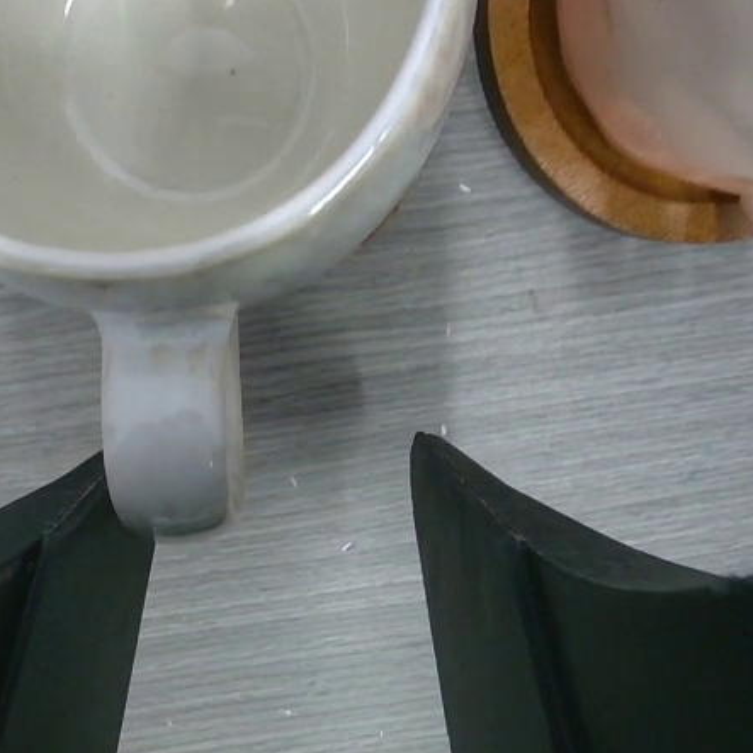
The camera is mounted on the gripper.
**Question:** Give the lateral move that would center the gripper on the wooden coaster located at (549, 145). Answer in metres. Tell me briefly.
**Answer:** Probably 0.06m right.

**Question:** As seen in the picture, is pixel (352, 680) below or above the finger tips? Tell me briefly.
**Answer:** Pixel (352, 680) appears below the finger tips in the picture.

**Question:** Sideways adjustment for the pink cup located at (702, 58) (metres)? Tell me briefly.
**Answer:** 0.06m right, roughly.

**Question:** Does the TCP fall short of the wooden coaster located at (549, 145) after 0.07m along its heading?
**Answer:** No.

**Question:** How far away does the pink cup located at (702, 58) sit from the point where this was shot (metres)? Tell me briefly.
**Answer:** 0.10m from the camera.

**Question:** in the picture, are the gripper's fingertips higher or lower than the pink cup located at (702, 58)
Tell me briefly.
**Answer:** In the picture, the gripper's fingertips appear lower than the pink cup located at (702, 58).

